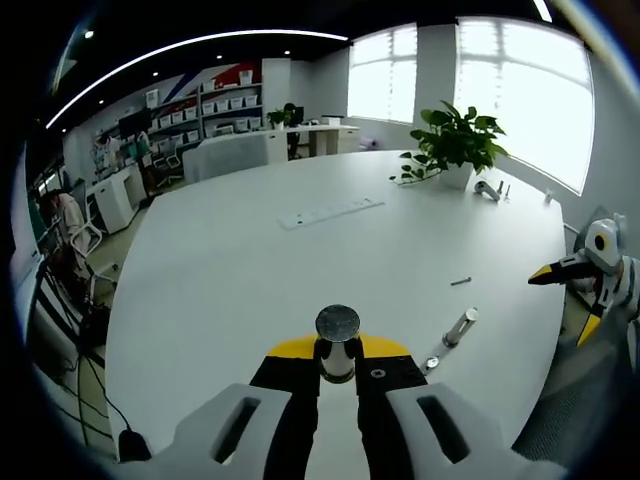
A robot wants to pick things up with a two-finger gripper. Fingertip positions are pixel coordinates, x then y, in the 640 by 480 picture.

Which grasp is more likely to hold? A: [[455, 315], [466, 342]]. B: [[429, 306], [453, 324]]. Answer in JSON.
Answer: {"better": "A", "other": "finger_hits_object"}

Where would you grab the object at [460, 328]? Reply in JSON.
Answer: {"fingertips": [[450, 318], [472, 336]]}

